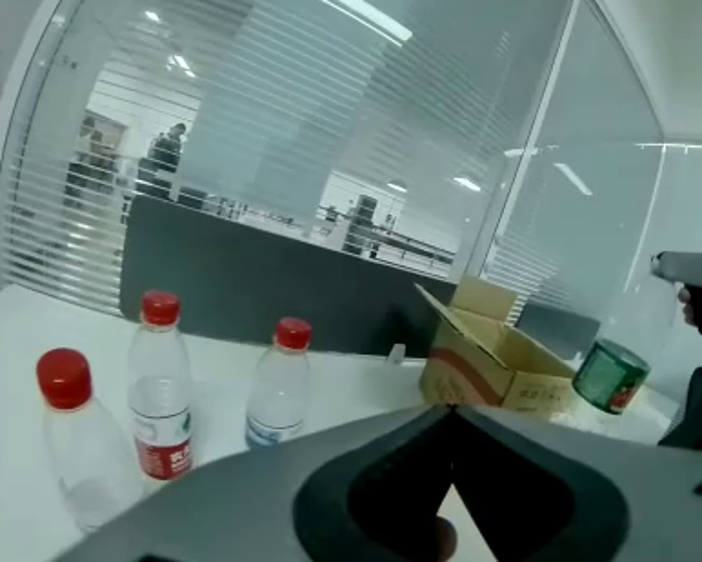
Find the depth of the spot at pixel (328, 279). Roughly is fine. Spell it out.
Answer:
six hundred twenty-eight millimetres
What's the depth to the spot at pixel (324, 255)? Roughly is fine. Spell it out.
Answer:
six hundred eleven millimetres
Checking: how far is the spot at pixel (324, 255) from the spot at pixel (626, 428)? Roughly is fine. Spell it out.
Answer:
one thousand forty-seven millimetres
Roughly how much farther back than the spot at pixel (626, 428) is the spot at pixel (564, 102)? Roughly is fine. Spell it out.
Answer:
one hundred thirty-nine millimetres
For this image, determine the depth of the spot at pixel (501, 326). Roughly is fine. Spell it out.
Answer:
six hundred twenty-three millimetres
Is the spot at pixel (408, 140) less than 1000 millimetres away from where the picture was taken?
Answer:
yes
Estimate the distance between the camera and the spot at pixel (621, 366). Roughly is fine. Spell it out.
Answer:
one hundred thirty-eight millimetres
